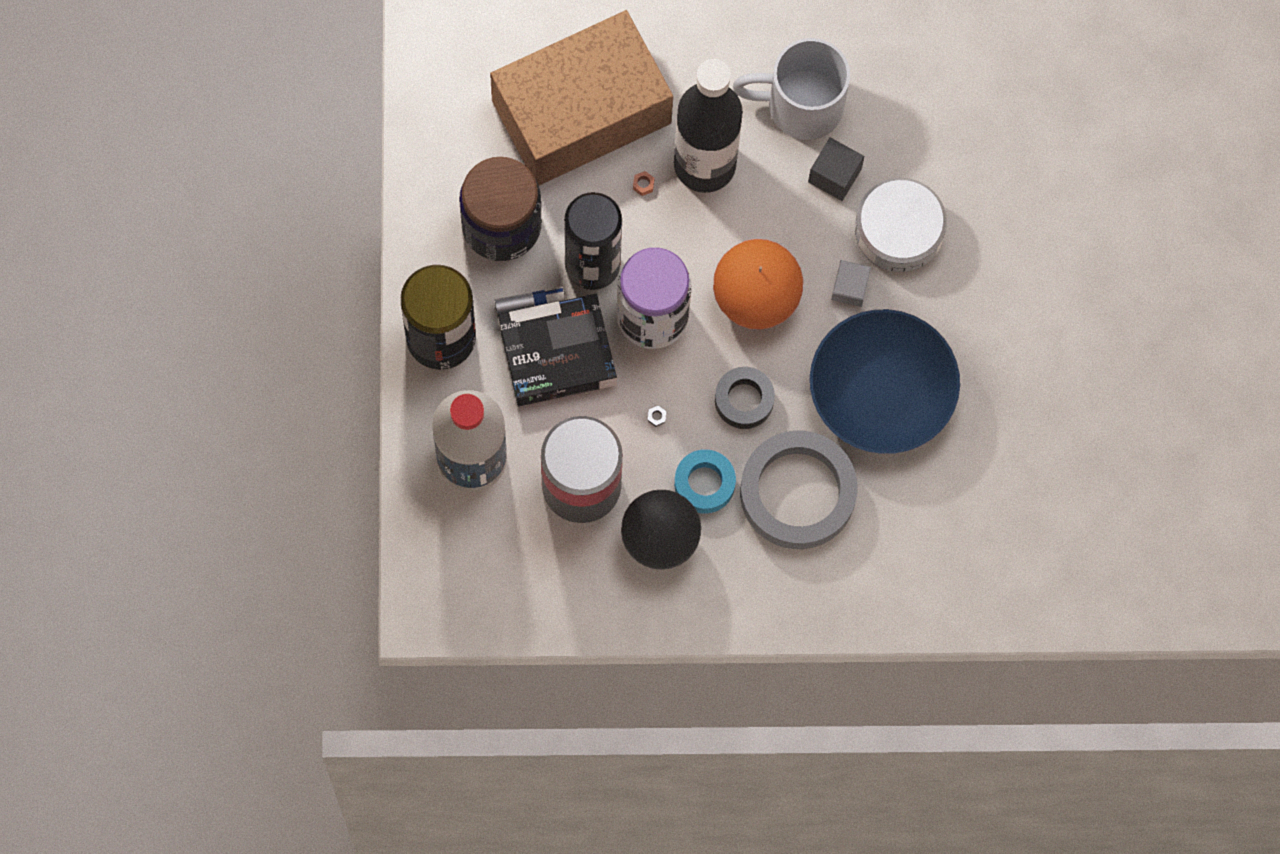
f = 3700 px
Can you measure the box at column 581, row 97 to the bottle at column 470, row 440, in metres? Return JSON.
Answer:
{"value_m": 0.37}
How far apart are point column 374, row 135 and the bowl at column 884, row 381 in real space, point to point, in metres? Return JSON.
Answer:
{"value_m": 1.00}
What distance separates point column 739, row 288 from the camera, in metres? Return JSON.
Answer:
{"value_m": 3.42}
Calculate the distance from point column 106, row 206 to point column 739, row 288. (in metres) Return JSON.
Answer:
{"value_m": 1.08}
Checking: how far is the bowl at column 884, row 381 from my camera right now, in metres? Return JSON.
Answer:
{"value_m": 3.47}
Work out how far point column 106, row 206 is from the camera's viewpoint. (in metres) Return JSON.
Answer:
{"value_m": 4.23}
